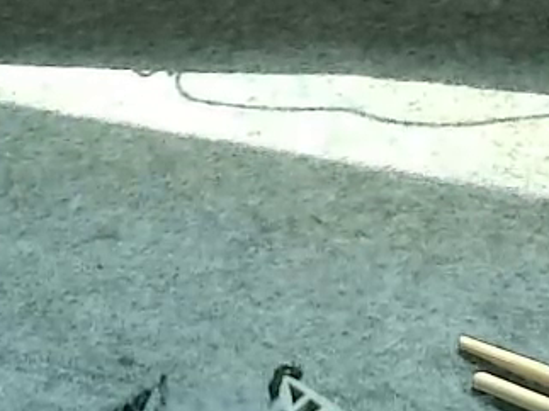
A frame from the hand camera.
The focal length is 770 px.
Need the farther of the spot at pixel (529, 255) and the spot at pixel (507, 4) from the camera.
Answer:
The spot at pixel (507, 4).
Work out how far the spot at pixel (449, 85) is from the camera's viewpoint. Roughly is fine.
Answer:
Approximately 36 centimetres.
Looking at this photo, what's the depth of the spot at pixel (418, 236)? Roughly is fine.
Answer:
Approximately 29 centimetres.
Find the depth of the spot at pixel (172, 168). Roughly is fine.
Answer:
Approximately 33 centimetres.
